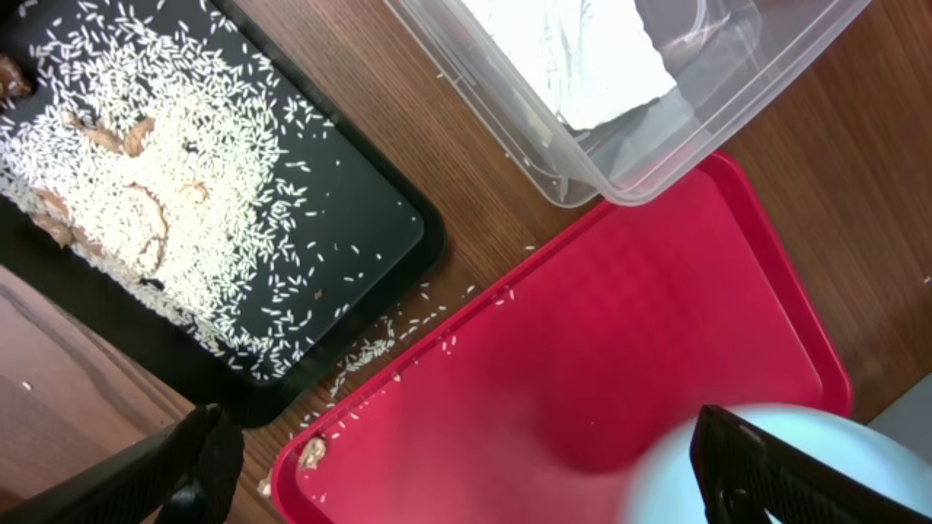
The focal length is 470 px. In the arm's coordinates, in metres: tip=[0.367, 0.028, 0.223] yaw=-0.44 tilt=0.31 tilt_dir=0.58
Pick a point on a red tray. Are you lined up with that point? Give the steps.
Red tray: at (656, 325)
Spot straight below the gripper: (408, 246)
Error right in the picture ~ 0.190 m
Error up in the picture ~ -0.066 m
Picture right, in the arm's axes = (cos(yaw), sin(yaw)) = (cos(-0.44), sin(-0.44)) = (0.905, -0.426)
Picture up, in the arm's axes = (-sin(yaw), cos(yaw)) = (0.426, 0.905)
Move = error right * picture right + error up * picture up = 0.190 * (0.905, -0.426) + (-0.066) * (0.426, 0.905) = (0.144, -0.141) m
Goal = tip + move = (0.367, 0.028) + (0.144, -0.141) = (0.511, -0.113) m
Length of the move = sqrt(0.144**2 + (-0.141)**2) = 0.202 m
Lined up (within 0.02 m)? 0.202 >= 0.02, so no
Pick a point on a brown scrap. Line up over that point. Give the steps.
Brown scrap: at (143, 128)
Spot straight below the gripper: (408, 246)
Error right in the picture ~ -0.157 m
Error up in the picture ~ 0.073 m
Picture right, in the arm's axes = (cos(yaw), sin(yaw)) = (cos(-0.44), sin(-0.44)) = (0.905, -0.426)
Picture up, in the arm's axes = (-sin(yaw), cos(yaw)) = (0.426, 0.905)
Move = error right * picture right + error up * picture up = -0.157 * (0.905, -0.426) + 0.073 * (0.426, 0.905) = (-0.111, 0.133) m
Goal = tip + move = (0.367, 0.028) + (-0.111, 0.133) = (0.256, 0.161) m
Length of the move = sqrt((-0.111)**2 + 0.133**2) = 0.173 m
Lined up to begin with (within 0.02 m)? 0.173 >= 0.02, so no
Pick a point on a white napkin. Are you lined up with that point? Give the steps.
White napkin: at (574, 42)
Spot straight below the gripper: (408, 246)
Error right in the picture ~ 0.103 m
Error up in the picture ~ 0.129 m
Picture right, in the arm's axes = (cos(yaw), sin(yaw)) = (cos(-0.44), sin(-0.44)) = (0.905, -0.426)
Picture up, in the arm's axes = (-sin(yaw), cos(yaw)) = (0.426, 0.905)
Move = error right * picture right + error up * picture up = 0.103 * (0.905, -0.426) + 0.129 * (0.426, 0.905) = (0.148, 0.073) m
Goal = tip + move = (0.367, 0.028) + (0.148, 0.073) = (0.515, 0.101) m
Length of the move = sqrt(0.148**2 + 0.073**2) = 0.165 m
Lined up (within 0.02 m)? 0.165 >= 0.02, so no
